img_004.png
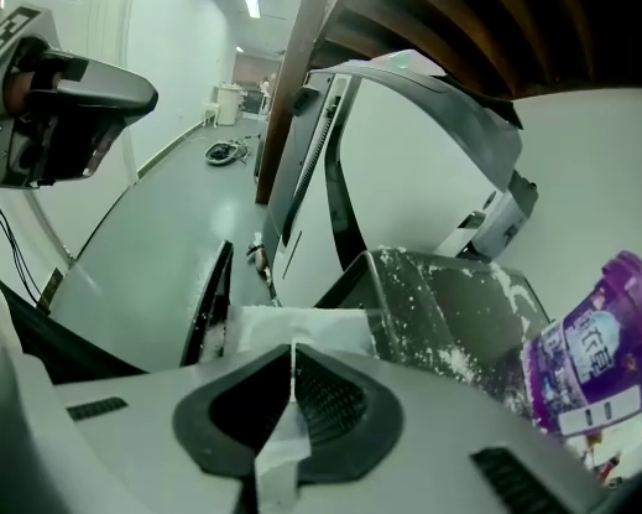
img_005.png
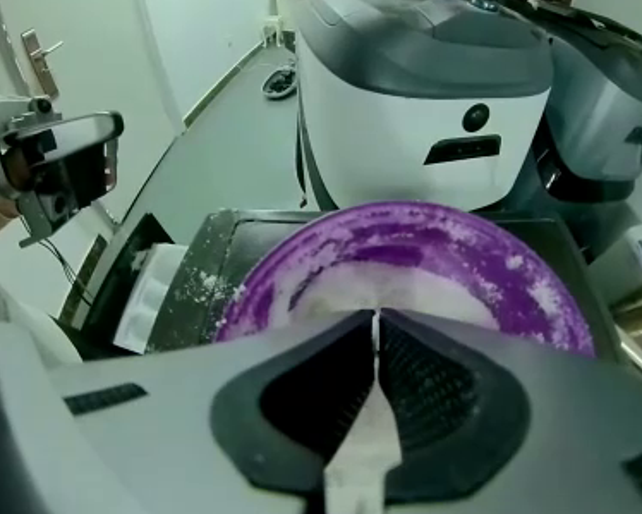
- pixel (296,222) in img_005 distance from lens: 13.2 inches
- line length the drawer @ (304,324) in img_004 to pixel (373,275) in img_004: 2.6 inches
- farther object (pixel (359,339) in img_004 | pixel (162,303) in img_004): pixel (162,303) in img_004
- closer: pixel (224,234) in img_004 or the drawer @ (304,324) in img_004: the drawer @ (304,324) in img_004
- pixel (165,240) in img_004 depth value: 39.5 inches
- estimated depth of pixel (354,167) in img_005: 17.1 inches
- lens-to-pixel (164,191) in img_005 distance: 67.2 inches
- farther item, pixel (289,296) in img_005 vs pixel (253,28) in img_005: pixel (253,28) in img_005
